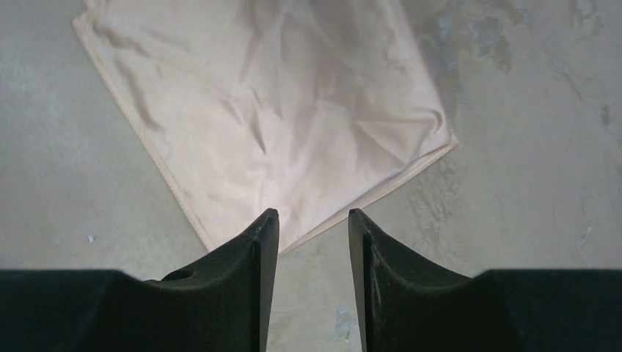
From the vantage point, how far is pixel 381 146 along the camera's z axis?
0.989 ft

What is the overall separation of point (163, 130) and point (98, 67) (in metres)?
0.065

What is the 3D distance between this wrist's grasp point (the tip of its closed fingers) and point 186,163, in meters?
0.155

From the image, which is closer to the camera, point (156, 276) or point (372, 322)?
point (372, 322)

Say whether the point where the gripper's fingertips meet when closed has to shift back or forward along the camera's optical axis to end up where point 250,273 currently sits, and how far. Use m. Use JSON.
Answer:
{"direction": "back", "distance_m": 0.060}

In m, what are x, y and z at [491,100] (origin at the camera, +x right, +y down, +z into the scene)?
(0.181, -0.085, 0.330)

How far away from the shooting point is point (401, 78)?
0.303 m

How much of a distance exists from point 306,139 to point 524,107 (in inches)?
9.62

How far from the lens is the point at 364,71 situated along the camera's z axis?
294 millimetres

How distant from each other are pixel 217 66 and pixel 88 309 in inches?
10.23

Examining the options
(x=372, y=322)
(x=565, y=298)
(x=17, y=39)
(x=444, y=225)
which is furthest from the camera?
(x=444, y=225)

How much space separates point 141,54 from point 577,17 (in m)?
0.449

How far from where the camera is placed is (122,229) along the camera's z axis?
0.823 ft

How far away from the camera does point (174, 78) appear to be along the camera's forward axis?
0.254 m

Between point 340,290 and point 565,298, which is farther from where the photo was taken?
point 340,290

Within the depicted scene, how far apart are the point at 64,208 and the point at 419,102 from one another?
31.6 cm

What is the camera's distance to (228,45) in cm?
26.3

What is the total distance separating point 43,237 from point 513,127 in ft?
1.445

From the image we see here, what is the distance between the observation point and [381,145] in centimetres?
30.2

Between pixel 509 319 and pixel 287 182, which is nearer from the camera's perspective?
pixel 509 319

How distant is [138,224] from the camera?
254mm

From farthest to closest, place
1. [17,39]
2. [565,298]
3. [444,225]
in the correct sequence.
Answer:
1. [444,225]
2. [17,39]
3. [565,298]

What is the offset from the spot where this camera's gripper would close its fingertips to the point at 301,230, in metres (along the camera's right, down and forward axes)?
(-0.012, 0.029, 0.138)

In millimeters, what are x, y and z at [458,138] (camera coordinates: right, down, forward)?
(143, -43, 322)

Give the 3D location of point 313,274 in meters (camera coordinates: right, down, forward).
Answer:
(-0.003, 0.086, 0.293)

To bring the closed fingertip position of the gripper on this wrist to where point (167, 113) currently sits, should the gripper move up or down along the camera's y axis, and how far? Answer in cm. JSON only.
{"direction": "up", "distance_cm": 7.0}

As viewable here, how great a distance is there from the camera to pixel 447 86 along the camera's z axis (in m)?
0.316
